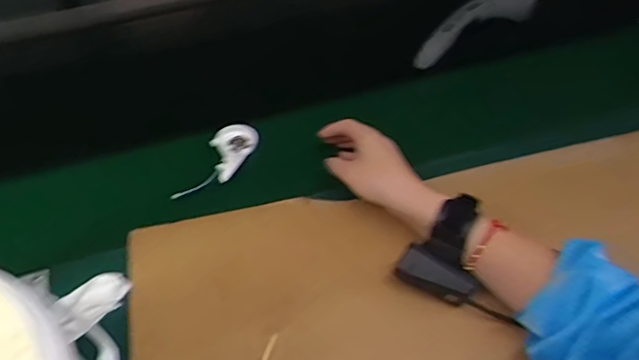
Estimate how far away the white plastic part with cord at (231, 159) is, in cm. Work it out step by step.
Opposite edges: (239, 123), (174, 199)
True size ~ 11.6 cm
Size in pixels = sqrt((239 - 174)**2 + (199 - 123)**2) = 100 px
Focal length ~ 510 px
Depth = focal length * true size / size in pixels = 510 * 11.6 / 100 = 59.2 cm
